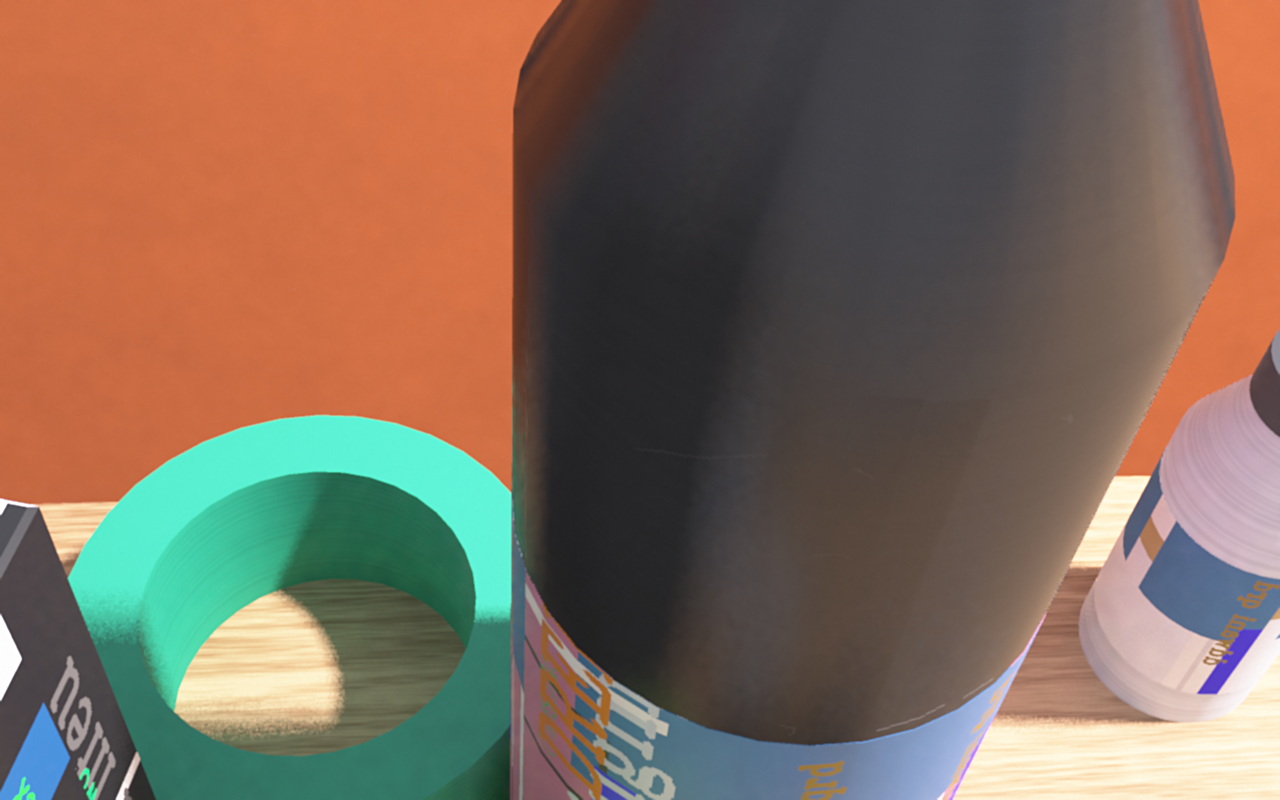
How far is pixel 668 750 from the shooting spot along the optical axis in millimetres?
230

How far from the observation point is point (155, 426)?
841 mm

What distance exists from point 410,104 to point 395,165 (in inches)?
1.45

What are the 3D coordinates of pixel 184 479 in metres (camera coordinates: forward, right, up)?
(0.373, -0.110, -0.019)

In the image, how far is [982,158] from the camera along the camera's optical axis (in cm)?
15.1

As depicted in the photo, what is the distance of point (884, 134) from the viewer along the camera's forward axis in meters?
0.15

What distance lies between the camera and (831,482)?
17.2cm

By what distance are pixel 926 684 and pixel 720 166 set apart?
0.293 feet

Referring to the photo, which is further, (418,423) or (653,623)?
(418,423)

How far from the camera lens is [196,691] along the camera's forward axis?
1.280 feet

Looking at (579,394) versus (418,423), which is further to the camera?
(418,423)

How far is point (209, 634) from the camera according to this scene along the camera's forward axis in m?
0.40

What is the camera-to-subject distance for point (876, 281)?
15.6cm

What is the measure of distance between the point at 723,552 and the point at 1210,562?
0.21m

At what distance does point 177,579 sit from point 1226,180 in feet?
0.90

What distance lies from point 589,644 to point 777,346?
7.9cm

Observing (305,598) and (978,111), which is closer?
(978,111)

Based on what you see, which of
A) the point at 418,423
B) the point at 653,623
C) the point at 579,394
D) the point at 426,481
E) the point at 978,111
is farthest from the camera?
the point at 418,423

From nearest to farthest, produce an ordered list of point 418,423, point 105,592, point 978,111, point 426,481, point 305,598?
point 978,111
point 105,592
point 426,481
point 305,598
point 418,423

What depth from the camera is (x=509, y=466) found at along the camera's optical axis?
894mm

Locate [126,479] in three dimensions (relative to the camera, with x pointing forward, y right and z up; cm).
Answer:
(87.5, -29.2, -4.5)

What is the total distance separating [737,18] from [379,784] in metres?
0.22

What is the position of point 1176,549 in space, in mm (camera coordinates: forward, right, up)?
(363, 126, -35)
